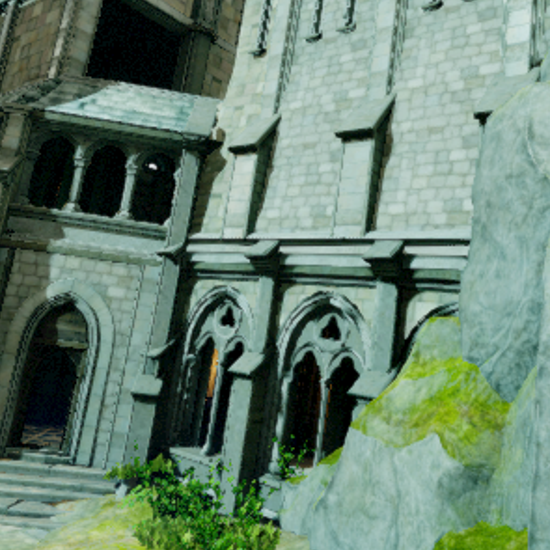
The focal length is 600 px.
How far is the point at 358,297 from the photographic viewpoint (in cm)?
1227

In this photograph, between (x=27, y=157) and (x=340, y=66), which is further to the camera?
(x=27, y=157)

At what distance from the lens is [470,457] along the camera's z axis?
8271 mm

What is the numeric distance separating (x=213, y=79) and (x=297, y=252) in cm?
1111

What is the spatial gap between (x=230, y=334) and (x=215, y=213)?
318cm

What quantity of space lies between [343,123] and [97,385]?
8.85 meters

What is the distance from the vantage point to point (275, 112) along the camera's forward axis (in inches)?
594

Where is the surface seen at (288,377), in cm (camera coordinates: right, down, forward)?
(35, 217, 1344)

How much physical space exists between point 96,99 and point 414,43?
30.1 ft

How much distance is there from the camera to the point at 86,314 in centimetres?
1583

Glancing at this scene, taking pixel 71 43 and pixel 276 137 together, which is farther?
pixel 71 43

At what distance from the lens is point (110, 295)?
15895 mm

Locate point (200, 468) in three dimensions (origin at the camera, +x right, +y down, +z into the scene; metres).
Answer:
(-1.62, 4.34, 14.49)

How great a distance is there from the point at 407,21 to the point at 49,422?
16.0 meters

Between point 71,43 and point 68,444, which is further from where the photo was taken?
point 71,43

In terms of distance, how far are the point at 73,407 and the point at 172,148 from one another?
278 inches

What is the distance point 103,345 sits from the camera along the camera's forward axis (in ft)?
51.7

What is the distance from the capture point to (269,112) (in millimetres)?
15157

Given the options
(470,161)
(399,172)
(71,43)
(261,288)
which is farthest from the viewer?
(71,43)

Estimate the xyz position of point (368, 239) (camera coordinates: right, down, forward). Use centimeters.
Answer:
(192, -76, 1187)

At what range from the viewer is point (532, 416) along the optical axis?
25.7 ft

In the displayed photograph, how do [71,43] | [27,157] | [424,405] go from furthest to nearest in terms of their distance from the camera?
[71,43], [27,157], [424,405]

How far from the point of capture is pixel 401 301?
11581mm
